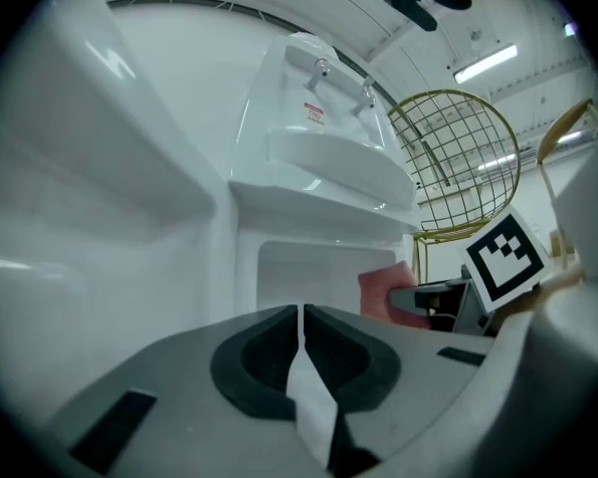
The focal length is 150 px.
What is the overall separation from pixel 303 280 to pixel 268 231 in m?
0.216

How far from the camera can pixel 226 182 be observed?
3.59 inches

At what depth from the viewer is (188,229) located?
7.6cm

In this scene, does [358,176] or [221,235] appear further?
[358,176]

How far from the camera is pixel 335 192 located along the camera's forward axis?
4.94 inches

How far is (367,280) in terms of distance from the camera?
242 millimetres

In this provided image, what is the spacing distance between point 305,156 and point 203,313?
5.06 inches

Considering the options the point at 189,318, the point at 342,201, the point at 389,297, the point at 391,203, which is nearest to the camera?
the point at 189,318

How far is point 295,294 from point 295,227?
209mm

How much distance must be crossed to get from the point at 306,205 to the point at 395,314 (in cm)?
19.2

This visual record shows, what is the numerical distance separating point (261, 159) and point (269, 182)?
0.021 metres

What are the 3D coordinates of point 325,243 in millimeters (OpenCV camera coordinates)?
(30, 5, 170)

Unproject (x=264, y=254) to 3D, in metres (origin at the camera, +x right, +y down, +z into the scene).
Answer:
(-0.033, 0.015, 0.143)

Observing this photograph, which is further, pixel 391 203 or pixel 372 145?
pixel 391 203

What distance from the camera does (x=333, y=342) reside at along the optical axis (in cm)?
7.4

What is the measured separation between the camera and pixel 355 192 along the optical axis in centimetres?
13.8

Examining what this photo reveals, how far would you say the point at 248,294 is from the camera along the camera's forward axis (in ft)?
0.402

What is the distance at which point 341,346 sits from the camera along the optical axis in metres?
0.068

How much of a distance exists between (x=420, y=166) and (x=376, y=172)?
2849mm

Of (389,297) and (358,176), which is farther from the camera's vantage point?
(389,297)

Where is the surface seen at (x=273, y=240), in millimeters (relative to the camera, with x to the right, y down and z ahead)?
(-24, 1, 142)

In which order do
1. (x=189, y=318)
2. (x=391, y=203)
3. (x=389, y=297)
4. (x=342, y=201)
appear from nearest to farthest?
(x=189, y=318) < (x=342, y=201) < (x=391, y=203) < (x=389, y=297)

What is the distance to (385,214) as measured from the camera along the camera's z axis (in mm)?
158
